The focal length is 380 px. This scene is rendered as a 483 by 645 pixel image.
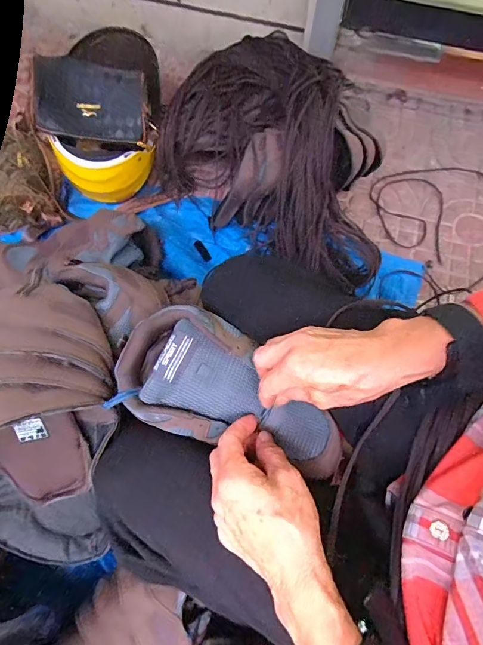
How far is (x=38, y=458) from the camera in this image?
392 millimetres

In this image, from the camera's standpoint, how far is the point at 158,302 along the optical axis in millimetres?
444

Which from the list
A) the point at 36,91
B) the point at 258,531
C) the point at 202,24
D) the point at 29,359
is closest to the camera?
the point at 258,531

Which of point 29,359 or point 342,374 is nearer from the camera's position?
point 342,374

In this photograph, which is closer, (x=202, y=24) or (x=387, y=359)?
(x=387, y=359)

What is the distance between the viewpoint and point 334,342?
0.292m

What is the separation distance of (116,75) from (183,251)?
0.371m

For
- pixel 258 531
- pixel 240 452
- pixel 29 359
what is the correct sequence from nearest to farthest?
1. pixel 258 531
2. pixel 240 452
3. pixel 29 359

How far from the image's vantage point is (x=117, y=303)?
42.1 centimetres

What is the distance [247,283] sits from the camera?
0.838 meters

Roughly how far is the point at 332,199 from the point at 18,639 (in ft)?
2.797

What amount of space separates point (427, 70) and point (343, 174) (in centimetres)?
59.4

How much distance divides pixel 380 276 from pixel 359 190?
0.759 feet

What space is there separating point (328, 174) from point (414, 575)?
670 millimetres

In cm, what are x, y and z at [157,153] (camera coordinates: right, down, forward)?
(-18.4, -37.1, 83.5)

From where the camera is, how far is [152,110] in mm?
783

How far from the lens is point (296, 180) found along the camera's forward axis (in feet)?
2.396

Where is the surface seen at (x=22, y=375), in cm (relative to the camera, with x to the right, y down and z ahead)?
(-19.2, 4.6, 33.3)

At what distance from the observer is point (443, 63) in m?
1.066

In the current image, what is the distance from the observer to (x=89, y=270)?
416mm

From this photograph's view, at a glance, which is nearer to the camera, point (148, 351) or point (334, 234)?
point (148, 351)

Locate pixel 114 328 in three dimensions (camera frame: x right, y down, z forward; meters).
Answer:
(-0.141, 0.007, 0.419)

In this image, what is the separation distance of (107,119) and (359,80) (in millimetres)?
679
